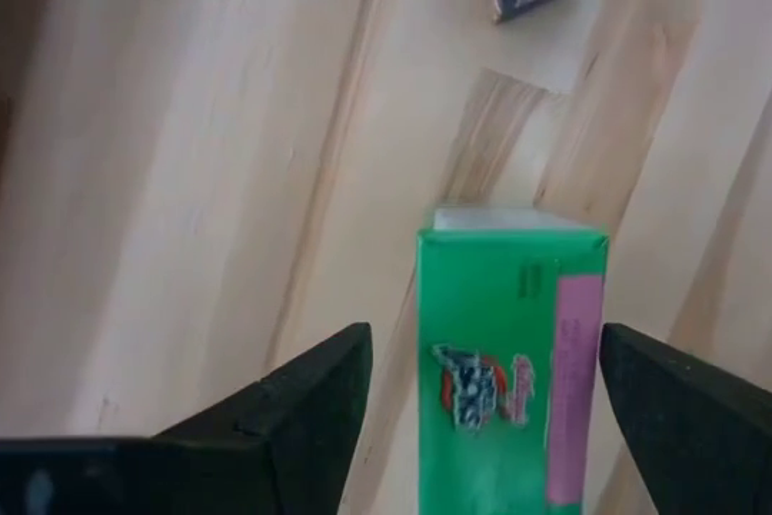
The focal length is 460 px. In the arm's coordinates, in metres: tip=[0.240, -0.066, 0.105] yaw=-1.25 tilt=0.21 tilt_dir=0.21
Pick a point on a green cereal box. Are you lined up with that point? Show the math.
Green cereal box: at (513, 356)
Spot straight below the gripper: (488, 342)
Gap right in the picture ≈ 0.006 m
Gap up in the picture ≈ -0.002 m
Picture right, in the arm's axes = (cos(yaw), sin(yaw)) = (cos(-1.25), sin(-1.25)) = (0.315, -0.949)
Picture up, in the arm's axes = (-sin(yaw), cos(yaw)) = (0.949, 0.315)
Move = gap right × picture right + gap up × picture up = 0.006 × (0.315, -0.949) + (-0.002) × (0.949, 0.315) = (0.000, -0.006) m
New position = tip + move = (0.240, -0.066) + (0.000, -0.006) = (0.240, -0.072) m
Length of the move = √(0.000² + (-0.006)²) = 0.006 m
Lined up (within 0.02 m)? 0.006 < 0.02, so yes
